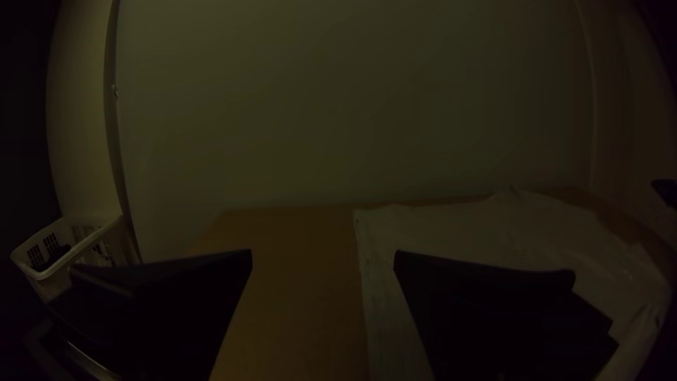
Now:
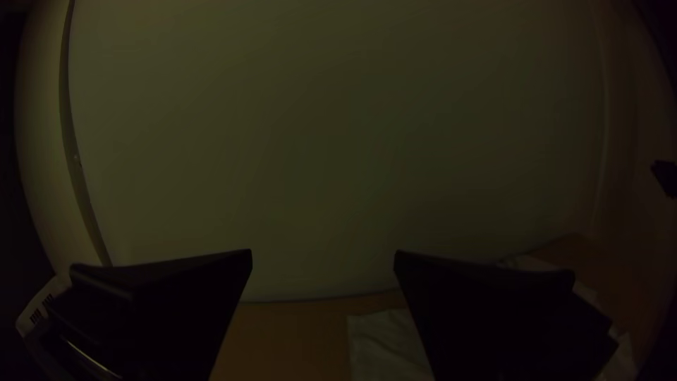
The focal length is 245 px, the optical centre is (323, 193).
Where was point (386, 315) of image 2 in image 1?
[388, 207]
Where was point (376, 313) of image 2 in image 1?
[377, 206]
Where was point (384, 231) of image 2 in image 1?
[383, 131]
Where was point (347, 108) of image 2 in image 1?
[351, 29]
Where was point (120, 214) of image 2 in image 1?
[147, 119]
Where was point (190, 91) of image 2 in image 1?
[232, 15]
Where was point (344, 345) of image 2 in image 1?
[346, 223]
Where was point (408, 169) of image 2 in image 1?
[401, 79]
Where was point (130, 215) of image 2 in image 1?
[156, 118]
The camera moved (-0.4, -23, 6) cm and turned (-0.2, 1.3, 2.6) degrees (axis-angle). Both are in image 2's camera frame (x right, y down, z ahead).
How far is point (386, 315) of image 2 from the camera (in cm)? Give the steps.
Same point in image 1: (388, 207)
Lens distortion: too large to triangulate
Depth by eye ≈ 44.9 cm
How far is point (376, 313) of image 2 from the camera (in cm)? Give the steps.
Same point in image 1: (377, 206)
Lens distortion: too large to triangulate
Depth by eye ≈ 45.8 cm
